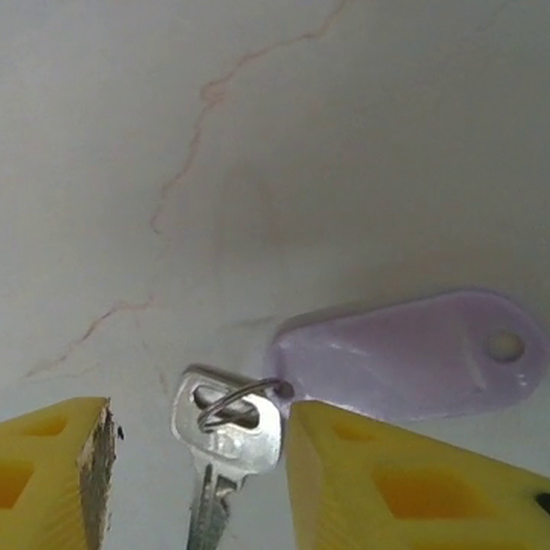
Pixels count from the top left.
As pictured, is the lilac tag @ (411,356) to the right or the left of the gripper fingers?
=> right
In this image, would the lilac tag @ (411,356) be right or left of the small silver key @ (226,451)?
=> right
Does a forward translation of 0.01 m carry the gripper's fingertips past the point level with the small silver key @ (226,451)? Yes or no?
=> no
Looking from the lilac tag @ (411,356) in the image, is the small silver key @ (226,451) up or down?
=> down
